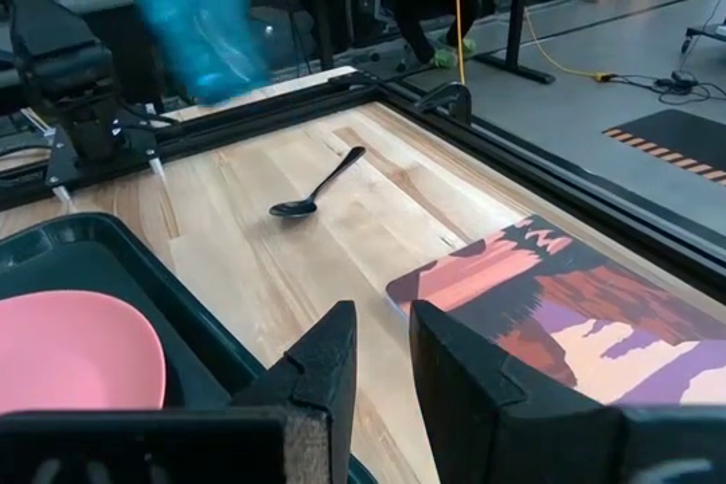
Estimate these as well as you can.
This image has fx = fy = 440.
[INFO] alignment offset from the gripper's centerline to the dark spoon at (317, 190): 3.7 cm left, then 4.8 cm down
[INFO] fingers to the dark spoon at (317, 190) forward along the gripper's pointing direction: 33.4 cm
